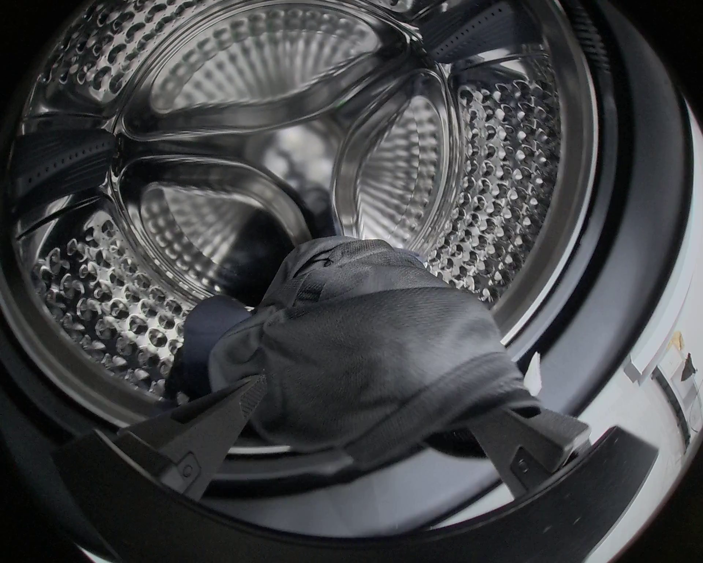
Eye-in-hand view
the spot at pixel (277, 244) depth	23.8 centimeters
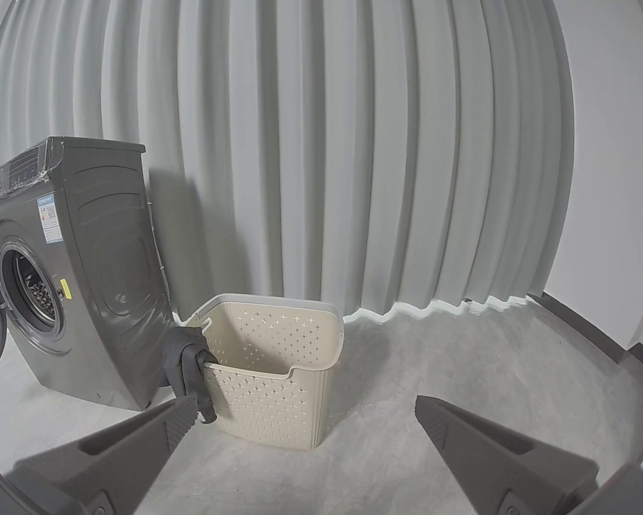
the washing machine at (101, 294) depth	45.7 centimeters
